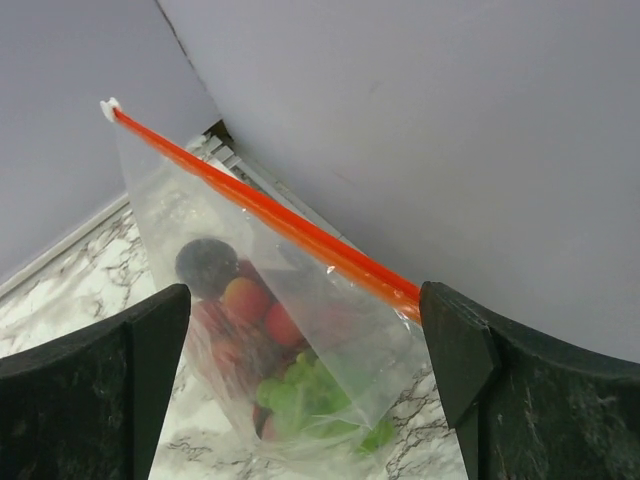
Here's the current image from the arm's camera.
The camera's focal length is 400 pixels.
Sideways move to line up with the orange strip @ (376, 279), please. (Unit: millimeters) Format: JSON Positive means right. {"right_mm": 27}
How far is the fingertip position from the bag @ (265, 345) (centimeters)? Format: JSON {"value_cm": 15}
